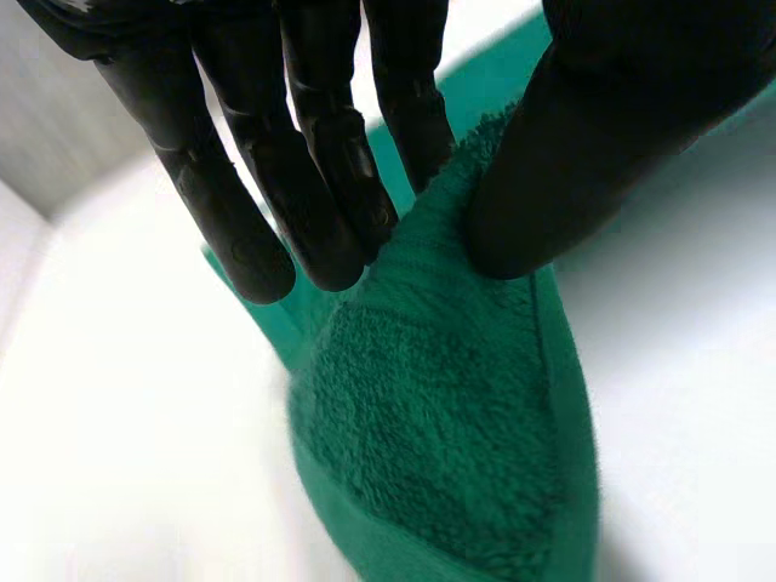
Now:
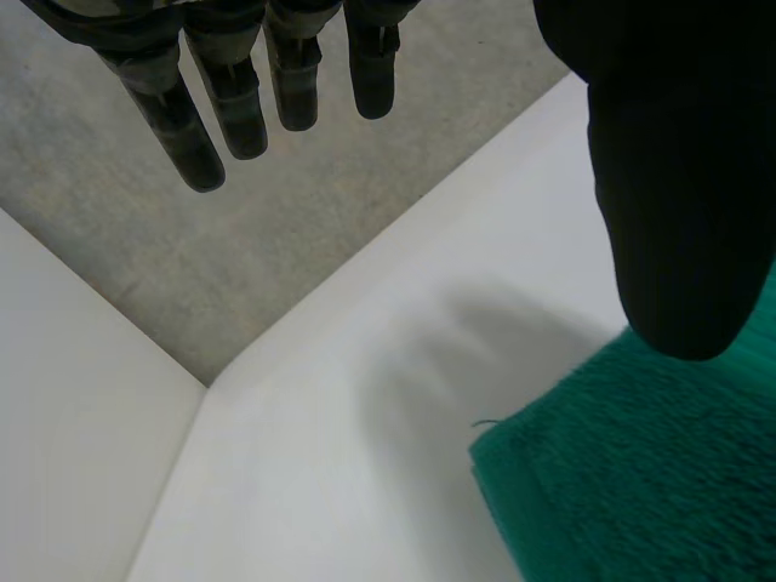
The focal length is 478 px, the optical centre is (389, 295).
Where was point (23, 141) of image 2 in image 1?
out of view
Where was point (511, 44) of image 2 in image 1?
out of view
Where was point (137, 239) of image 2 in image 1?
out of view
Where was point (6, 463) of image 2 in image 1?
out of view
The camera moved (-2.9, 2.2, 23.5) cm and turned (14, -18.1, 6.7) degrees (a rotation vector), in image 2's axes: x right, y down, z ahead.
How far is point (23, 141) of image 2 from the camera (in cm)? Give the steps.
Same point in image 1: out of view, so can't triangulate
Depth ~ 46.7 cm
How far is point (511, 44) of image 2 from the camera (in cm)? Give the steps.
Same point in image 1: out of view, so can't triangulate
Depth ~ 51.1 cm
